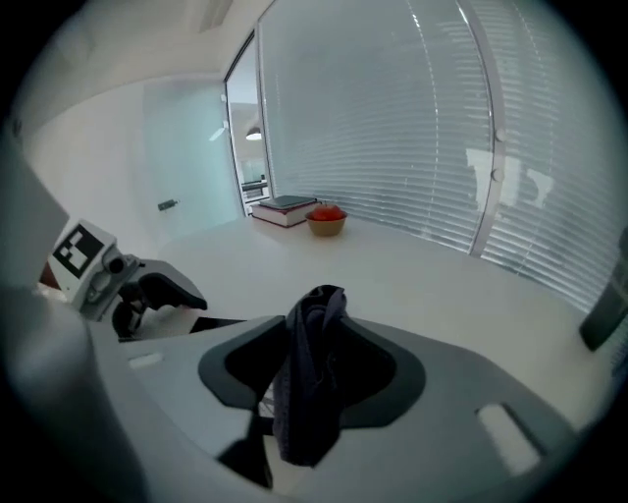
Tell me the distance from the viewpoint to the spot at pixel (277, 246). 35.8 cm
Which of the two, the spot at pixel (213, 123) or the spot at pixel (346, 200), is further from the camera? The spot at pixel (213, 123)
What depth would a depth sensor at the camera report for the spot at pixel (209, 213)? 149.8 cm
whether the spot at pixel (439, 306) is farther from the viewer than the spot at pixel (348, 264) No
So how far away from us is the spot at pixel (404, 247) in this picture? 32.1 cm
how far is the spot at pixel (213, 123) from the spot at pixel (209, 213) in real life 105.4 cm
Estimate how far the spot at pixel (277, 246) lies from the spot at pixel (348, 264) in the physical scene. 18.2 cm
